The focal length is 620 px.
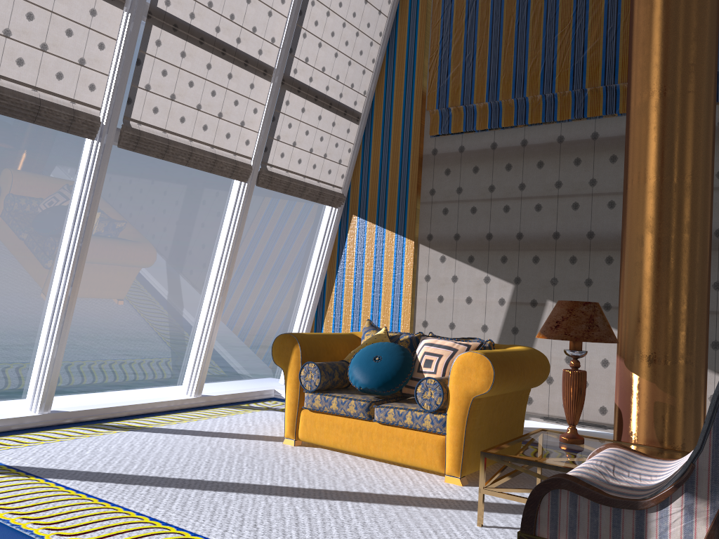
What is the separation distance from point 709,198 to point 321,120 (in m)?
3.93

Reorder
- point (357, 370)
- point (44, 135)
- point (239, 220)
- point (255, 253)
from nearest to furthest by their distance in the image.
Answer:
1. point (357, 370)
2. point (239, 220)
3. point (44, 135)
4. point (255, 253)

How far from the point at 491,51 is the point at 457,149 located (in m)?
0.99

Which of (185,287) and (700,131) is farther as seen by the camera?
(185,287)

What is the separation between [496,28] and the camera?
6.08 m

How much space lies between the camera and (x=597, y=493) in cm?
200

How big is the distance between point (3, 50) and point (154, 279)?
24982 millimetres

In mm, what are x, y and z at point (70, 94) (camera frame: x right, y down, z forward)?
(-2104, -1265, 4333)

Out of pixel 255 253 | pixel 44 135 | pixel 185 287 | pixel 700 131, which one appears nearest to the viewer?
pixel 700 131

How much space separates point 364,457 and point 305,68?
3756 millimetres

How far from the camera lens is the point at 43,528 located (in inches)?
107

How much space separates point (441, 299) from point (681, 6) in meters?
3.45

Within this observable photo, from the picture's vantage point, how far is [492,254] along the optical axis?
240 inches

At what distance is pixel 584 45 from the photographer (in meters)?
5.59

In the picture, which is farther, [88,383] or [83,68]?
[88,383]

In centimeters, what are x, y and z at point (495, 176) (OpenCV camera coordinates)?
(120, -98, 613)

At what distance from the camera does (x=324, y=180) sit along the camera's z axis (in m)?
6.73

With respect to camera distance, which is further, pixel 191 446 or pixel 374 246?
pixel 374 246

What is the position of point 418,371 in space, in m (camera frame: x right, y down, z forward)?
(0.31, 0.66, 4.32)

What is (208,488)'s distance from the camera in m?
3.41

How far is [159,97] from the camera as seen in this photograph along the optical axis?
488 cm

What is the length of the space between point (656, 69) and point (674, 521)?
276cm

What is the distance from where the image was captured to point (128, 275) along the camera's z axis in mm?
27016
